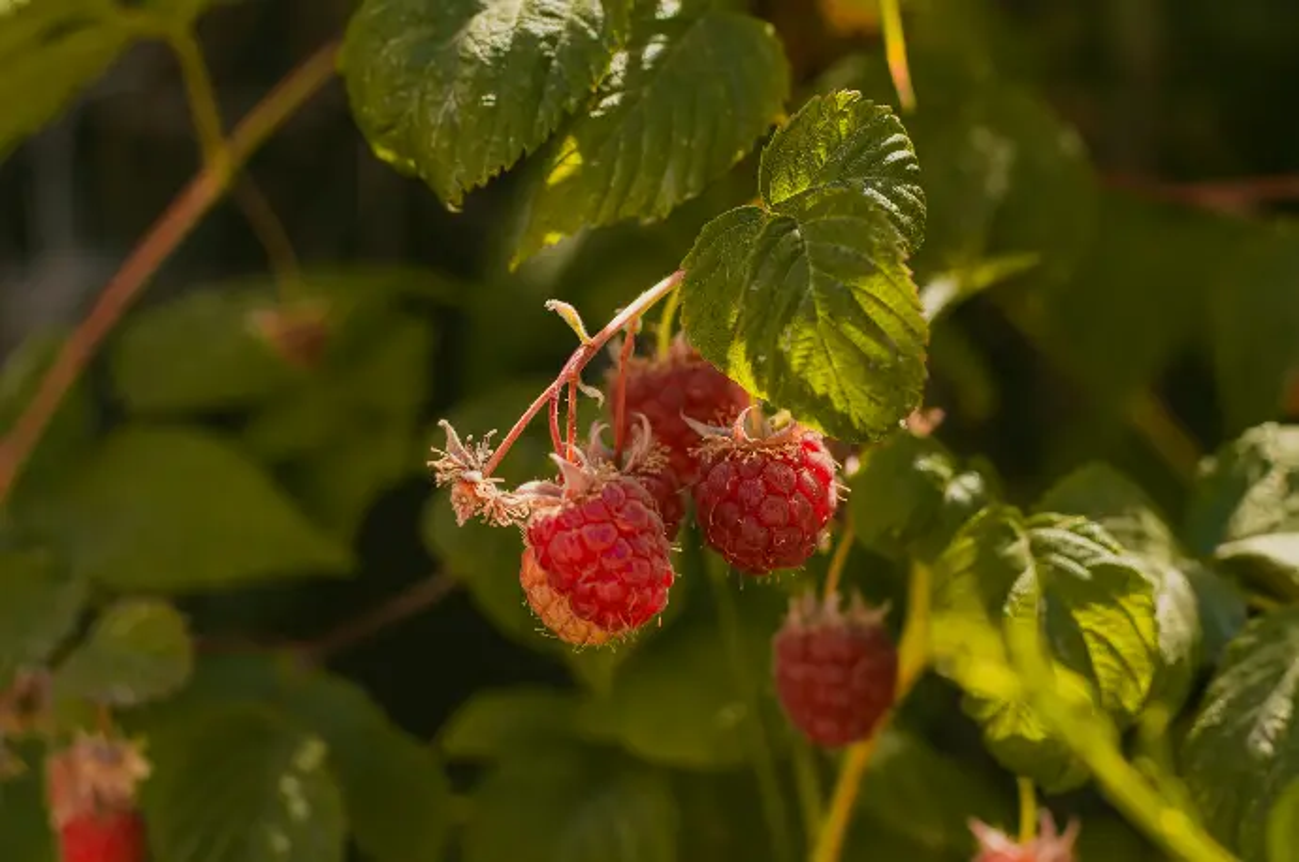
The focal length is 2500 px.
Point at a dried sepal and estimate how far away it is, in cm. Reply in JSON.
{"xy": [475, 482], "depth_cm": 28.8}
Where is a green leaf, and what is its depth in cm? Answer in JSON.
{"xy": [177, 516], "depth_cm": 46.8}
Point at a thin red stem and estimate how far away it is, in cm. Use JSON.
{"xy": [584, 360], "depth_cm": 28.3}
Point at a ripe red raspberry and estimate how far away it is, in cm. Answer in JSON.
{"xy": [603, 548], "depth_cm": 28.5}
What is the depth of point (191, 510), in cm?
46.8
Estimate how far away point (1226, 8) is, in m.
0.570
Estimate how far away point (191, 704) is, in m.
0.440
